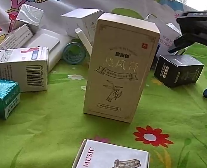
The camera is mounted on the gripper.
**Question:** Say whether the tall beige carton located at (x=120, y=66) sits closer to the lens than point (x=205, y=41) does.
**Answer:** yes

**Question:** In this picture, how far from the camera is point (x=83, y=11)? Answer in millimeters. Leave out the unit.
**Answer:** 278

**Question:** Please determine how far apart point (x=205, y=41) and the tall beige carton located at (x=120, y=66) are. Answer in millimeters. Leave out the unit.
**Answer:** 129

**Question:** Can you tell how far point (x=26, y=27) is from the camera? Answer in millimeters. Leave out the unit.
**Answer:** 260

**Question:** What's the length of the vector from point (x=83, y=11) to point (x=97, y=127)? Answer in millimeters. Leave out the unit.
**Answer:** 192

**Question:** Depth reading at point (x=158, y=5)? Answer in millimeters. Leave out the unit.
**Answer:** 425

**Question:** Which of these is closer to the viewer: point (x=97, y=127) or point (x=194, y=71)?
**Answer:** point (x=97, y=127)

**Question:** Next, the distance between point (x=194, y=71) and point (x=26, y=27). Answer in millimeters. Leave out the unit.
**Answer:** 277

